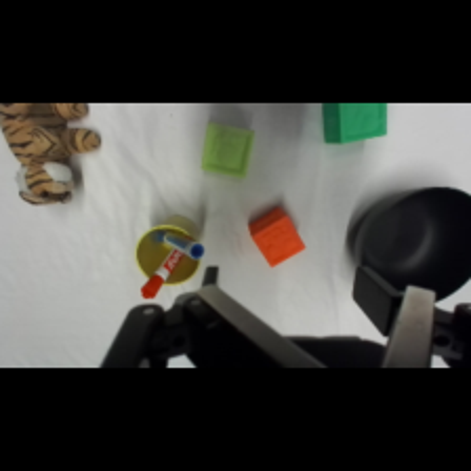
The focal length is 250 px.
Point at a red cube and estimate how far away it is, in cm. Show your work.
Location: (276, 234)
Edges: (258, 245), (292, 225)
Apparent span = sqrt((292 - 258)**2 + (245 - 225)**2) = 39 px
Real span ~ 5.4 cm
Distance = focal length * real span / apparent span = 250 * 5.4 / 39 = 34.6 cm
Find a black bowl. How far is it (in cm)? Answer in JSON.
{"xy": [415, 244], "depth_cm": 40.5}
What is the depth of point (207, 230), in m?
0.39
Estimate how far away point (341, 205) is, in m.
0.39
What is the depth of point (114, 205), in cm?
36.7
